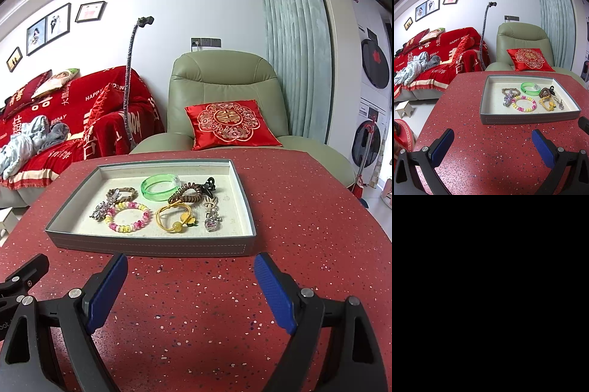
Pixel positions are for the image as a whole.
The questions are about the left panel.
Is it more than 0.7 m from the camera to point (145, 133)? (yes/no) yes
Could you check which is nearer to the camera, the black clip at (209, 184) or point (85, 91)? the black clip at (209, 184)
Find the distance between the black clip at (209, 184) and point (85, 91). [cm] 151.9 cm
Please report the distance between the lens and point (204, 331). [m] 0.140 m
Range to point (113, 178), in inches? 15.2 in
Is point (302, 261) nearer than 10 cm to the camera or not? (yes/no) no
